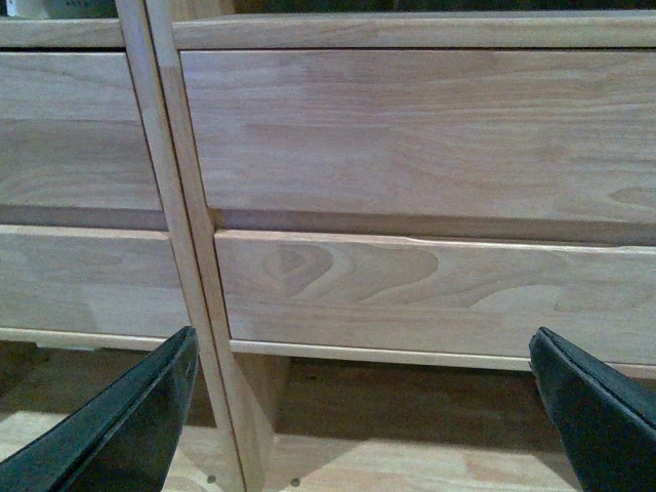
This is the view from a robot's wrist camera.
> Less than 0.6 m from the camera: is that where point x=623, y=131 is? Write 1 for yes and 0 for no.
1
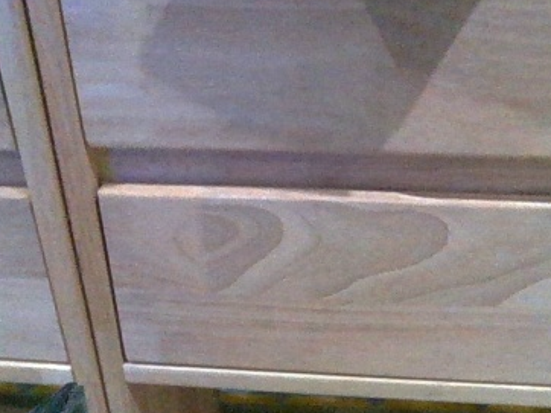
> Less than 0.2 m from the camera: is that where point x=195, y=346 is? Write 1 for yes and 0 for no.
0
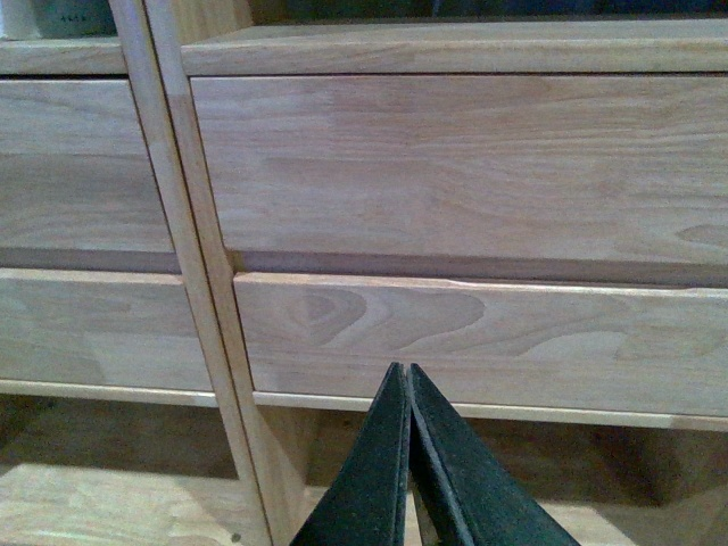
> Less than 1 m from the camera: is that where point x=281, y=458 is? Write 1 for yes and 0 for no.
1
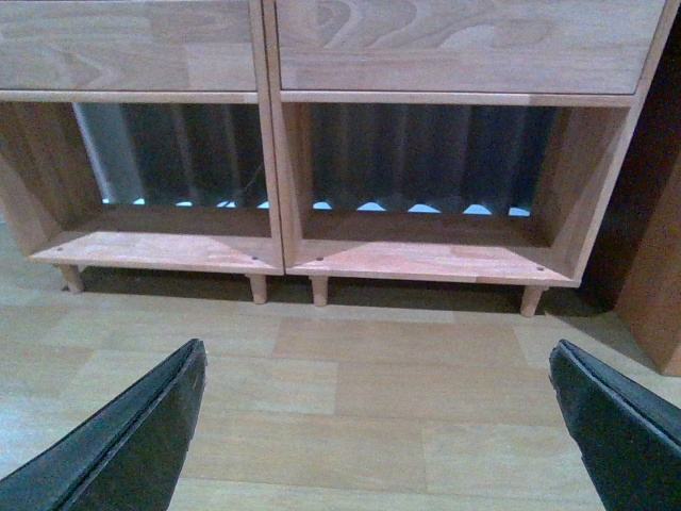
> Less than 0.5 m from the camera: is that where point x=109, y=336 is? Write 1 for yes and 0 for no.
0
